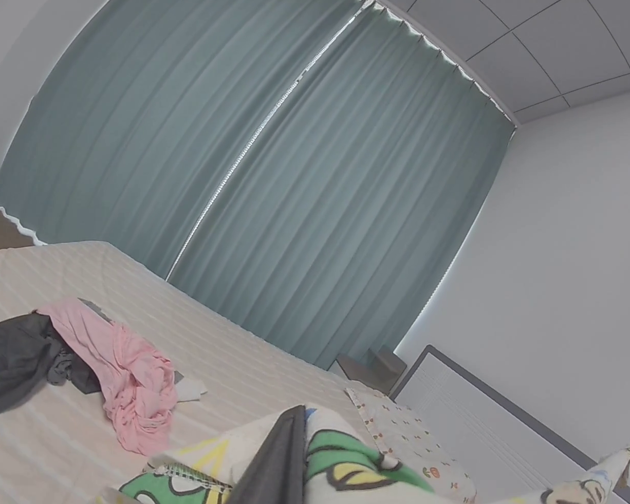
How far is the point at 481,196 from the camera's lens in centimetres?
191.3

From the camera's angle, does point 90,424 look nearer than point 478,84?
Yes

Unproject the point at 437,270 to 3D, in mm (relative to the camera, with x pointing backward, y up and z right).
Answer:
(-1884, -127, 910)

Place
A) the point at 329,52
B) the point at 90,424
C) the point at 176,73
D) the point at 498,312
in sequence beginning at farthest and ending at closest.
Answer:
the point at 329,52 → the point at 176,73 → the point at 498,312 → the point at 90,424

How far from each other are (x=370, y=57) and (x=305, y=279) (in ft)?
5.362

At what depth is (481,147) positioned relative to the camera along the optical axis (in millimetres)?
1888

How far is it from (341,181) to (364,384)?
4.328 feet

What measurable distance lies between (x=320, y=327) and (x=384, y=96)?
1644mm

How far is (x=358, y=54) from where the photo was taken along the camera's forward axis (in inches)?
64.53

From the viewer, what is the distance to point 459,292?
5.410ft

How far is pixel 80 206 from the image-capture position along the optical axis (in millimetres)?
1364

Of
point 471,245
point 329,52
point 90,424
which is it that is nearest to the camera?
point 90,424

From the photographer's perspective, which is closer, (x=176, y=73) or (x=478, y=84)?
(x=176, y=73)

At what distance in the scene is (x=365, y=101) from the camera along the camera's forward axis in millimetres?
1672

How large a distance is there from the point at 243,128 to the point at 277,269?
2.969 ft

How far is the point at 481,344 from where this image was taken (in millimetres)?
1245

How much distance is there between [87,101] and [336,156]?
5.722 ft

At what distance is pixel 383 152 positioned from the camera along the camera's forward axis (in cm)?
172.4

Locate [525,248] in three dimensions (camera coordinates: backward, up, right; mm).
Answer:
(-1328, 43, 1238)

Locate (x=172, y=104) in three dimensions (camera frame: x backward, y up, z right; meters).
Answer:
(-1.438, 0.947, -0.879)

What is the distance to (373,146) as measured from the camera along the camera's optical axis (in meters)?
1.709

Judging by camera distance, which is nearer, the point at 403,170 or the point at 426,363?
the point at 426,363

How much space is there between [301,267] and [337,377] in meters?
0.708
